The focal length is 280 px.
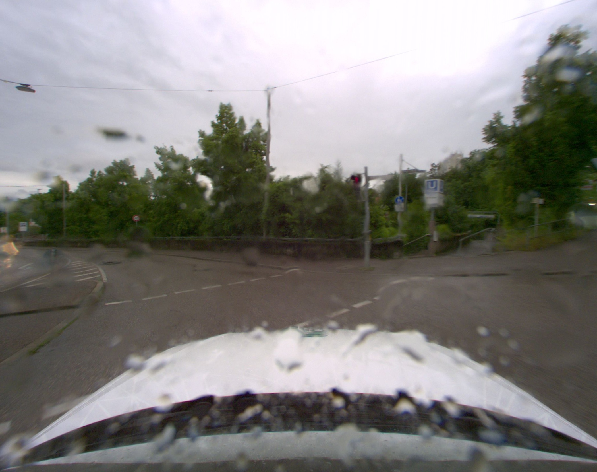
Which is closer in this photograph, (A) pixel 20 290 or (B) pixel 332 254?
(A) pixel 20 290

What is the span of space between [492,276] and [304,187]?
9.34 meters

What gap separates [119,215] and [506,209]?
36.9 metres

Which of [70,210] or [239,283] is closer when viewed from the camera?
[239,283]

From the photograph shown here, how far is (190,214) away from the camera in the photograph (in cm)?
2422

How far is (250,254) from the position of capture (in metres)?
14.8

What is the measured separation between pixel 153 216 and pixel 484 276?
3250cm

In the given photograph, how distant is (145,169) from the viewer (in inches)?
938

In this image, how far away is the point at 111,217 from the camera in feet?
99.7

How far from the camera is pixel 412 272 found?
26.5ft

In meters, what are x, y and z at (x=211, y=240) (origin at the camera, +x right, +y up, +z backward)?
(-5.95, -0.28, -18.84)

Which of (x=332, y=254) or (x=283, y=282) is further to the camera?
(x=332, y=254)

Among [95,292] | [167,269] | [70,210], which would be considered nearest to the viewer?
[95,292]

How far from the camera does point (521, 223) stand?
12784 millimetres

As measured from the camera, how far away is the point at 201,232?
2463 centimetres

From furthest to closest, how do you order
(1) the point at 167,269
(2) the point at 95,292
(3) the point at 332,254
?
(3) the point at 332,254 → (1) the point at 167,269 → (2) the point at 95,292

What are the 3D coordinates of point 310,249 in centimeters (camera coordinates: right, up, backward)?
(54, -60, -1296)

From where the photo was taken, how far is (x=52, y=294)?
6.98 m

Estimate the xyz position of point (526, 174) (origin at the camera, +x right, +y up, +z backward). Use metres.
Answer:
(11.44, 3.07, -13.68)

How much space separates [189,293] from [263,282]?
76.8 inches

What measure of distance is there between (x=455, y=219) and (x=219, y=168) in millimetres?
37404

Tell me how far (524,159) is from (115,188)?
35078 mm

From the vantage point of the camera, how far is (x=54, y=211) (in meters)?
39.4
